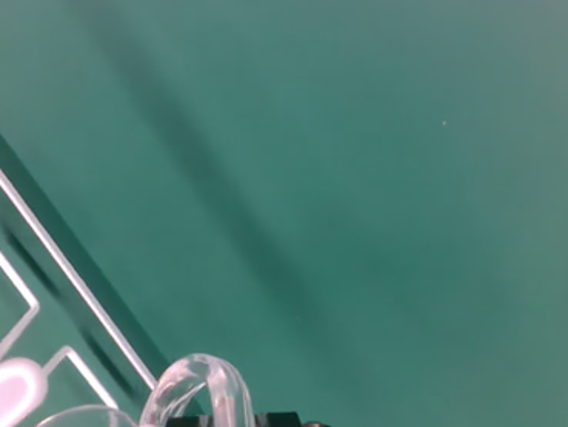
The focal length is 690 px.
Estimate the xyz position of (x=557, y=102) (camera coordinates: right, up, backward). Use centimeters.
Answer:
(15.8, 6.4, -41.8)

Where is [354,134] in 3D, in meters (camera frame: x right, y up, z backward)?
(0.040, 0.044, -0.401)

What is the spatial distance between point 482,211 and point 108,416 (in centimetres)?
24.7

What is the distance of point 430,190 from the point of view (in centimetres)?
41.0

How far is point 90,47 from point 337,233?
172 millimetres

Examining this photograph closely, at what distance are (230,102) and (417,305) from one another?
16.1 cm

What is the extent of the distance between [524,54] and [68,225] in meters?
0.28

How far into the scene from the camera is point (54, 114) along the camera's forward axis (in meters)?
0.38

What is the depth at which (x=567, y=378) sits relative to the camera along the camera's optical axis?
1.409 feet

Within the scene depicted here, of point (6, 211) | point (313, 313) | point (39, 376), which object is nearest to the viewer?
point (39, 376)

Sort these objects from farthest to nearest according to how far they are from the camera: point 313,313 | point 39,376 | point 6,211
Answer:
point 313,313
point 6,211
point 39,376

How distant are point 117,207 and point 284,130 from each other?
0.10 metres

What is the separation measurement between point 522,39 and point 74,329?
11.94 inches

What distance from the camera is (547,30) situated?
41.5 centimetres

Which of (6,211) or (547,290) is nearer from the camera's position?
(6,211)

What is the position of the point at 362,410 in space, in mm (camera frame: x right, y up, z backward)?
(46, -117, -411)

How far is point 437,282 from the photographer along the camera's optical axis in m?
0.41

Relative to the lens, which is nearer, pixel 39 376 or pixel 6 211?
pixel 39 376

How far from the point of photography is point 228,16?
0.39 meters

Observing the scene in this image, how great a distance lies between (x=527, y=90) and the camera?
1.361 ft

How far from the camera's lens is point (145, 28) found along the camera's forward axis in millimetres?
381

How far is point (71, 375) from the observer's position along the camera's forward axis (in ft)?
1.26

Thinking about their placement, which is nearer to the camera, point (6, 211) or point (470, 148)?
point (6, 211)
